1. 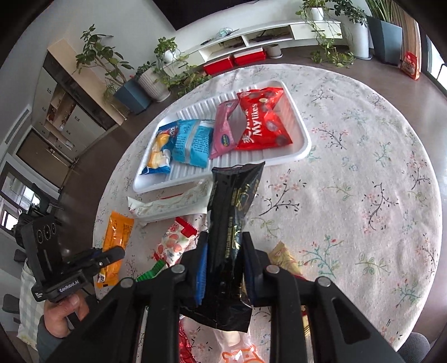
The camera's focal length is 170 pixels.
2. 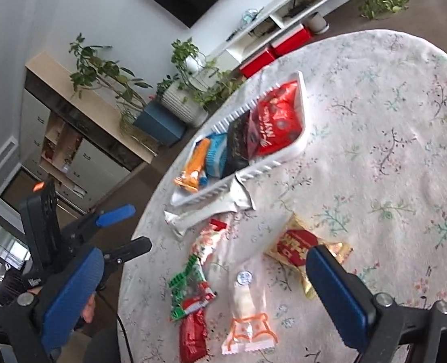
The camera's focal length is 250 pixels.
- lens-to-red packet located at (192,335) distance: 21.9 centimeters
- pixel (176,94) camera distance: 231.9 centimeters
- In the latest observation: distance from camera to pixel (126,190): 347.6 centimeters
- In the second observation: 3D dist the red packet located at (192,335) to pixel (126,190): 355.1 centimeters
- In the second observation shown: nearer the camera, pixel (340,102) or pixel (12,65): pixel (340,102)
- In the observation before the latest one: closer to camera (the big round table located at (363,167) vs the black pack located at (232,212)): the black pack
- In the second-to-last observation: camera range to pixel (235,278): 9.4 centimeters
